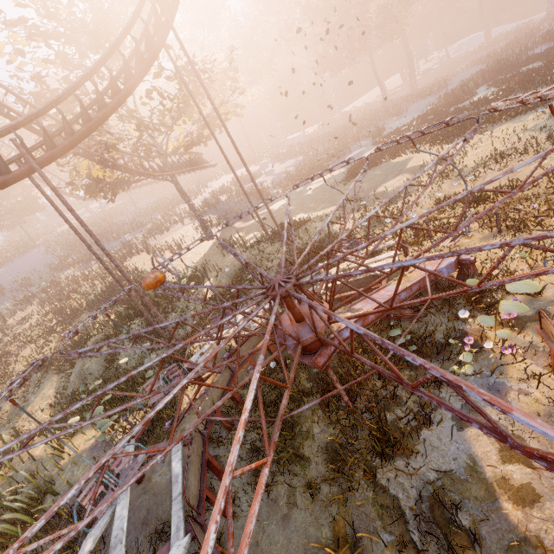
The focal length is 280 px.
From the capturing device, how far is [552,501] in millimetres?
3506

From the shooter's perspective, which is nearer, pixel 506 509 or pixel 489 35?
pixel 506 509

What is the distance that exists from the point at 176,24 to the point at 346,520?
59.8 meters

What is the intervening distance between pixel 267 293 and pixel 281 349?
0.93 m

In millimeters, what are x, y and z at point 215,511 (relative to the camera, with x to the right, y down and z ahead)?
(-365, 1401, 1657)

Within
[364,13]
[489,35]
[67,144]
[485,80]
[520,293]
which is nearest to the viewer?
[520,293]

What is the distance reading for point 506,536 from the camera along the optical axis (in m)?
3.64

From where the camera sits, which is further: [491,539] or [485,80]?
[485,80]

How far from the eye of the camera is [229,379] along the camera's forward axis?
7609 mm

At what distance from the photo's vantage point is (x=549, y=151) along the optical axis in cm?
333

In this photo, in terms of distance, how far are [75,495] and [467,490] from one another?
8.33 metres

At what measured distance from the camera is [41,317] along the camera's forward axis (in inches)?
926

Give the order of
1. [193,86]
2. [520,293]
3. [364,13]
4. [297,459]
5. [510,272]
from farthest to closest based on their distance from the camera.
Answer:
1. [364,13]
2. [193,86]
3. [510,272]
4. [520,293]
5. [297,459]

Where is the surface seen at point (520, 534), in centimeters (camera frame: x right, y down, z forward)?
(304, 321, 345)

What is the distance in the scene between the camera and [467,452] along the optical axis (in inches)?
172

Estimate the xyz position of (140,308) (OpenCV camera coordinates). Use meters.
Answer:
(-6.57, 1.52, 13.34)

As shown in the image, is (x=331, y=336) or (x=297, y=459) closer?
(x=331, y=336)

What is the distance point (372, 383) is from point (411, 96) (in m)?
52.4

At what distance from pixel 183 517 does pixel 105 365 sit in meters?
11.8

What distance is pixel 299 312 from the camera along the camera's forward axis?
15.5 ft

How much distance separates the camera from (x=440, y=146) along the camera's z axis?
16.9 m

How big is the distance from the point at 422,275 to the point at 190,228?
91.7 ft

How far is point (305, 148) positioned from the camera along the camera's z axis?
4216 cm
